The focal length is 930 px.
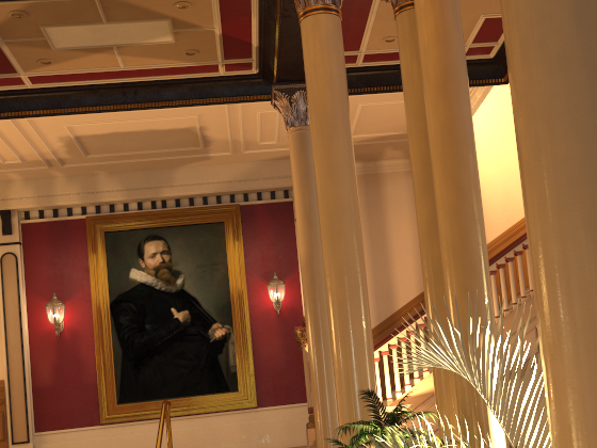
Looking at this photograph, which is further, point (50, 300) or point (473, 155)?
point (50, 300)

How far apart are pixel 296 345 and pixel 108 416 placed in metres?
3.27

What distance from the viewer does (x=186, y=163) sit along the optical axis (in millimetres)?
15513

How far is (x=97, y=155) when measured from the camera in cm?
1460

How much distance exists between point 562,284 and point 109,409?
1393cm

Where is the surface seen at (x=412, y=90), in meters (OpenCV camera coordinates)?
(0.96, -1.12, 7.99)

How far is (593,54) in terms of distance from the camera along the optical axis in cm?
201

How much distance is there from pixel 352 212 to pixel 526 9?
5612 mm

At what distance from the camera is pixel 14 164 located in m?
14.7

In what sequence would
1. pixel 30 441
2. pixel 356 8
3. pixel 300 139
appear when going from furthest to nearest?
pixel 30 441 → pixel 300 139 → pixel 356 8

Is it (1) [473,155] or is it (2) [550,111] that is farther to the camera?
(1) [473,155]

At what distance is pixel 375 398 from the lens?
6790 mm

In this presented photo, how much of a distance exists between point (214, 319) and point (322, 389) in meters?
5.30

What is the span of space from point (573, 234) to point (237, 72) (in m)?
9.80

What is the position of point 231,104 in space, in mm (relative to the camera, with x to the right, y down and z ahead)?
(-899, -1601, 12948)

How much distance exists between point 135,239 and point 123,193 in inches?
31.2

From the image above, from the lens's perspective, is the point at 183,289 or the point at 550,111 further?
the point at 183,289

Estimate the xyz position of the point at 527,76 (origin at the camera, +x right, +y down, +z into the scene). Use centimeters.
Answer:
(51, -33, 210)

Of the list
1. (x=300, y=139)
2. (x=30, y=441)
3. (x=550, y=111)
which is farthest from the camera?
(x=30, y=441)

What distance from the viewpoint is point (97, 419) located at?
15.1 meters

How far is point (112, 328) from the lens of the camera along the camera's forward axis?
1545 cm

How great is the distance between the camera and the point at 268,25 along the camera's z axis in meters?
10.1

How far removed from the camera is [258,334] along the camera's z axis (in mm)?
15533
